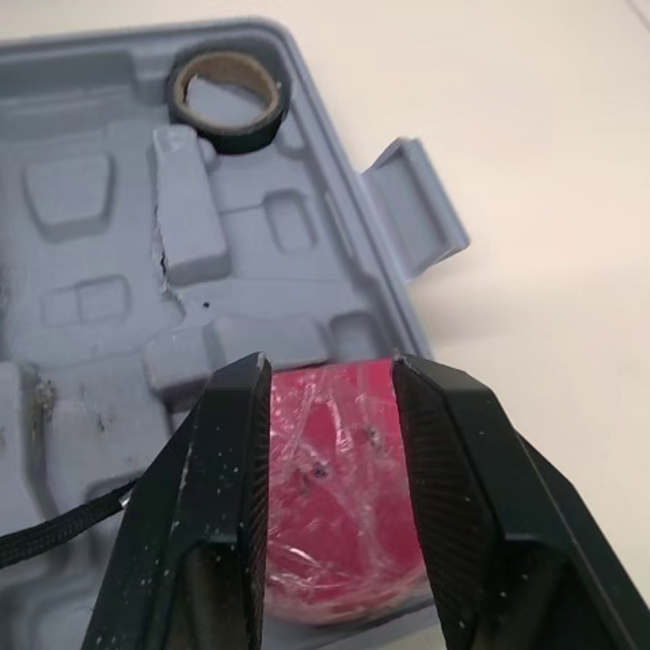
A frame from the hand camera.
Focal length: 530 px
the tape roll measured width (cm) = 4.3
